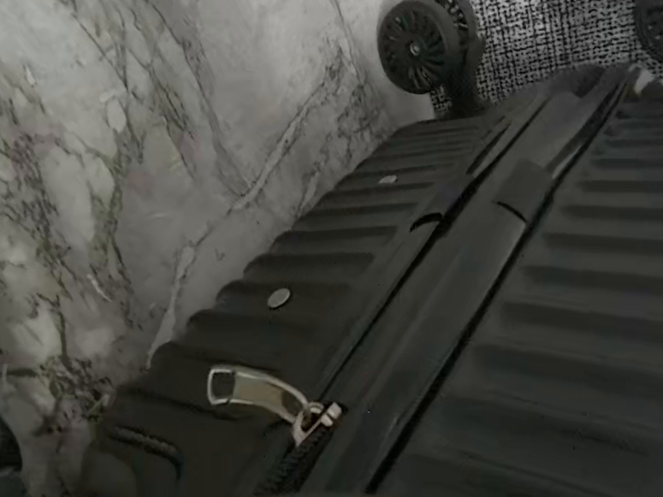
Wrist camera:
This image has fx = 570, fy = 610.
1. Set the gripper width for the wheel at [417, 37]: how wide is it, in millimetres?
44 millimetres
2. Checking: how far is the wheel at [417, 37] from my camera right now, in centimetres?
30.7 centimetres
